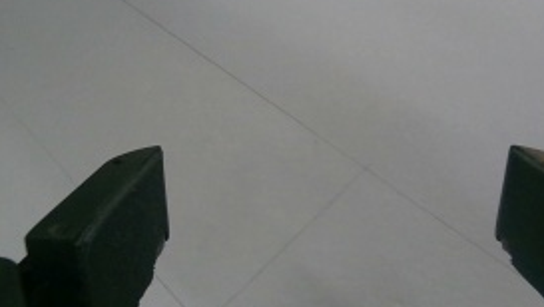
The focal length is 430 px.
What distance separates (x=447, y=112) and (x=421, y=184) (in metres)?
0.046

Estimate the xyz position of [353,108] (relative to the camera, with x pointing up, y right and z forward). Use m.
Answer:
(0.022, 0.041, 0.214)

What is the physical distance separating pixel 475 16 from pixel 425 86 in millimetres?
70

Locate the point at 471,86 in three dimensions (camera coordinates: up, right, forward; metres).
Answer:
(0.035, 0.103, 0.218)

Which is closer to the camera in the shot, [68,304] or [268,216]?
[68,304]

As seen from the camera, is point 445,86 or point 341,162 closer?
point 341,162

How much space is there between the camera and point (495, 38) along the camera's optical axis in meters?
0.239

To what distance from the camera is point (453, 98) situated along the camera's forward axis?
21.4 cm

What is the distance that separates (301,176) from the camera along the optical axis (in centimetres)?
19.2

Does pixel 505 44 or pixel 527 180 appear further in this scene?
pixel 505 44

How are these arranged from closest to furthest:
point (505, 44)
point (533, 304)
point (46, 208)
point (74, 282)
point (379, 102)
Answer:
point (74, 282)
point (533, 304)
point (46, 208)
point (379, 102)
point (505, 44)

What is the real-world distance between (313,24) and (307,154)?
95 millimetres

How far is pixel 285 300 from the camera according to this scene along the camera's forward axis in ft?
0.526

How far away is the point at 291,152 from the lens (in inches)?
7.87

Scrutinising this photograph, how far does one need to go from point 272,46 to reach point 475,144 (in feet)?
0.393

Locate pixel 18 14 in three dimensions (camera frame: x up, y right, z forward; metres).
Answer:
(0.086, -0.157, 0.274)

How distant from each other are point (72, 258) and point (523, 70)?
23.5cm

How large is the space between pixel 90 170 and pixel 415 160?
5.77 inches

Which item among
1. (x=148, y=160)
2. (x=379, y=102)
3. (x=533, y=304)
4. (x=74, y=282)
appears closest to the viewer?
(x=74, y=282)

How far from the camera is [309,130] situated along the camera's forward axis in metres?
0.207

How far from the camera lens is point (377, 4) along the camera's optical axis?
0.862ft

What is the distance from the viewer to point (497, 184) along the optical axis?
18.3 centimetres

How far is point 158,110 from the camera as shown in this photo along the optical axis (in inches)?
8.67
